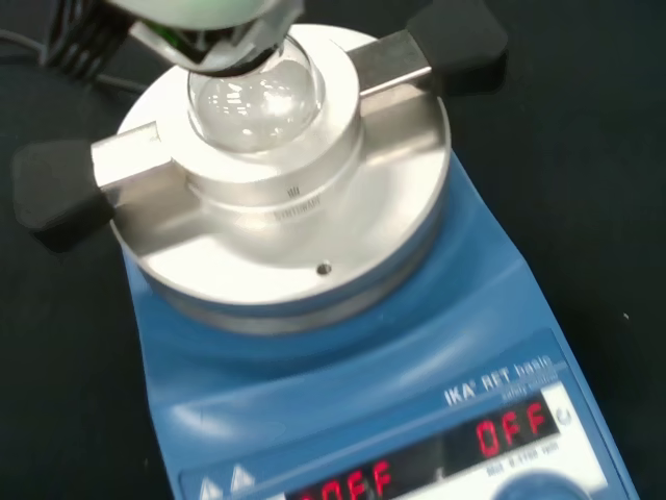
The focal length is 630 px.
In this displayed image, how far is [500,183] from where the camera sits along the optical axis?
348 mm

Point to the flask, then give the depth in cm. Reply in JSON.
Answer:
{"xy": [255, 99], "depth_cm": 21.6}

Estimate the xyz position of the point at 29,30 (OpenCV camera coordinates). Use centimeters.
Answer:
(-21.4, -15.4, 44.9)

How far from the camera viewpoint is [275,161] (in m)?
0.22

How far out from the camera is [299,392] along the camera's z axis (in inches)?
10.09

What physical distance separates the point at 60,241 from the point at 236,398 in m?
0.09

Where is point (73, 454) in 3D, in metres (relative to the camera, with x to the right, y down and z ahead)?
(-0.122, 0.095, 0.299)

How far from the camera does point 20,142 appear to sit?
399 millimetres

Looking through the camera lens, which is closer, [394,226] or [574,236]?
[394,226]

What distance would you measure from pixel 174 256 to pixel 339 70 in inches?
3.82

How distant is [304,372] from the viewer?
10.23 inches

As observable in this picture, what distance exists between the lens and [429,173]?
0.26 metres

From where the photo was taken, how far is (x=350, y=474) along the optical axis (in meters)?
0.24

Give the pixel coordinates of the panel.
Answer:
(416, 459)

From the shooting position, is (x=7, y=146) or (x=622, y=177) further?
(x=7, y=146)

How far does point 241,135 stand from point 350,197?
0.05 meters

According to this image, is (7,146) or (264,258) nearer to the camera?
(264,258)

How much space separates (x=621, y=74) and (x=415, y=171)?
0.20m

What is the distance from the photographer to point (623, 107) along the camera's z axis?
1.198 feet
